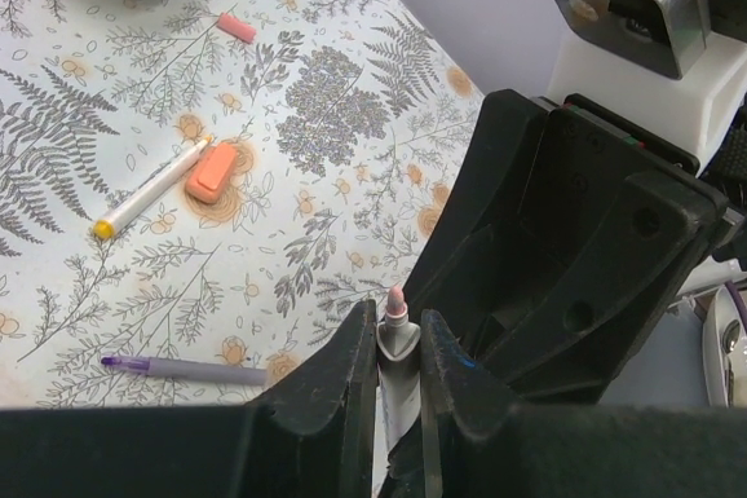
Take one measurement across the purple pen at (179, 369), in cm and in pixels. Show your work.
Actual size ≈ 10.1 cm
Endpoints: (101, 361), (265, 379)
Size in the image = √((265 − 101)² + (379 − 361)²) = 165 px
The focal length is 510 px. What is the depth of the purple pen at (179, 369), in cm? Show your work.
Distance = focal length × actual size / size in the image = 510 × 10.1 / 165 = 31.2 cm
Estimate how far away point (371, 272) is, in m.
0.445
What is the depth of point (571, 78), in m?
0.165
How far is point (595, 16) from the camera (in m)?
0.137
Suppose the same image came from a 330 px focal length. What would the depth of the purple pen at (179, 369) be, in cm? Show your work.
Distance = focal length × actual size / size in the image = 330 × 10.1 / 165 = 20.2 cm
